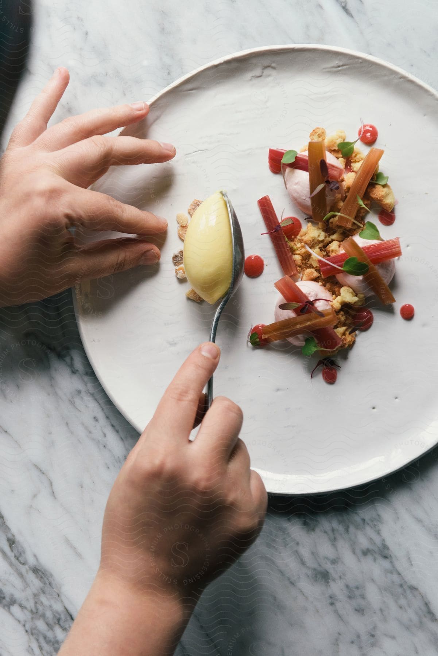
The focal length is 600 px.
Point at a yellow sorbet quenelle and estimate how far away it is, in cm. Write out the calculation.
Pixel: (209, 249)
Endpoints: (207, 301), (213, 194)
Size in pixels = sqrt((213 - 207)^2 + (301 - 194)^2) = 107 px
True size: about 6.3 cm
Distance = focal length * true size / size in pixels = 600 * 6.3 / 107 = 35.3 cm
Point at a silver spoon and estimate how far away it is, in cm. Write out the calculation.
Pixel: (235, 276)
Endpoints: (207, 408), (227, 195)
Size in pixels = sqrt((227 - 207)^2 + (408 - 195)^2) = 214 px
True size: about 12.5 cm
Distance = focal length * true size / size in pixels = 600 * 12.5 / 214 = 35.0 cm
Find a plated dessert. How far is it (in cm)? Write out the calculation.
Pixel: (309, 247)
Endpoints: (249, 342), (383, 151)
Size in pixels = sqrt((383 - 249)^2 + (342 - 151)^2) = 233 px
True size: about 14.1 cm
Distance = focal length * true size / size in pixels = 600 * 14.1 / 233 = 36.3 cm
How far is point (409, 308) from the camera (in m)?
0.367
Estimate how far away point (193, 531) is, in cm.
30.9
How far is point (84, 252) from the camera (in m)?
0.365
